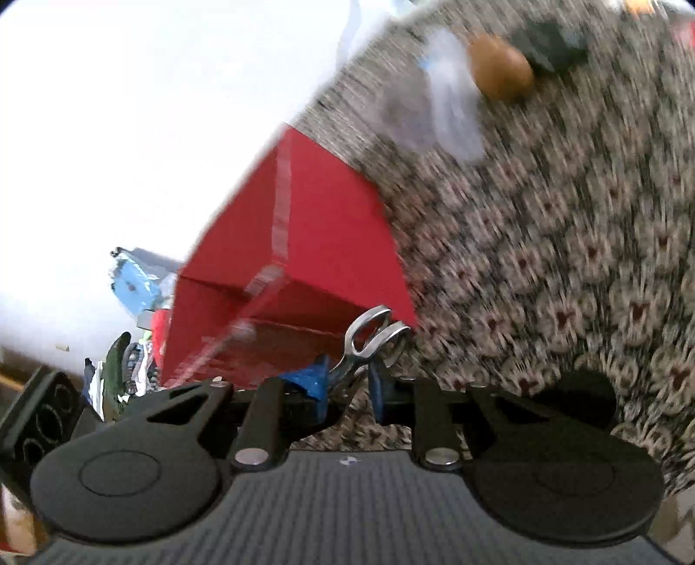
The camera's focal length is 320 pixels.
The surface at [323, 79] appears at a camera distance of 0.604 meters.
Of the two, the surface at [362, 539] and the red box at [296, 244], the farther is the red box at [296, 244].
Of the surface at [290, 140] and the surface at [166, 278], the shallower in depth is the surface at [290, 140].
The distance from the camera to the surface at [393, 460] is 0.056 meters.
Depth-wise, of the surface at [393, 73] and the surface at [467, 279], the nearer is the surface at [467, 279].
